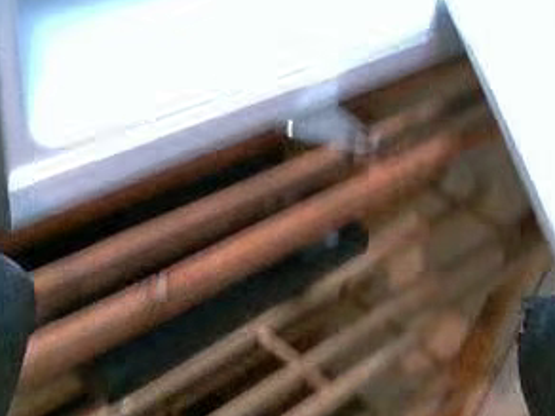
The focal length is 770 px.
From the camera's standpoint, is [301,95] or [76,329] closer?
[76,329]

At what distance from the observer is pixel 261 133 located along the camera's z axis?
1.123ft

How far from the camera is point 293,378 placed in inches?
19.71

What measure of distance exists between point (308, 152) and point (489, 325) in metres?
0.41

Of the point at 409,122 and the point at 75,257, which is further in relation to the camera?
the point at 409,122

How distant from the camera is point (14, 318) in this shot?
3.59 inches

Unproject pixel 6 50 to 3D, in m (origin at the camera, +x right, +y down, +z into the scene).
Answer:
(-0.088, -0.051, 0.244)

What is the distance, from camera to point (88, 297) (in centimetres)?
30.3

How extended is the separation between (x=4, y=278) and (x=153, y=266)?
234 mm

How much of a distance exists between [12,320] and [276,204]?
0.902 ft

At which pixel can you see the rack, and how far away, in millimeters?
[236,415], 461 millimeters

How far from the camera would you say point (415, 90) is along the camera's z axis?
405mm

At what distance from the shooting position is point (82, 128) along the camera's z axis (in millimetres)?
282

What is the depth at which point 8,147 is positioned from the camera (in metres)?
0.26

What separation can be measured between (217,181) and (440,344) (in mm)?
381

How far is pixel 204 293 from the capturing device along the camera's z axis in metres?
0.33

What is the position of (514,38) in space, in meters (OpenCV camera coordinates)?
(0.118, -0.085, 0.398)
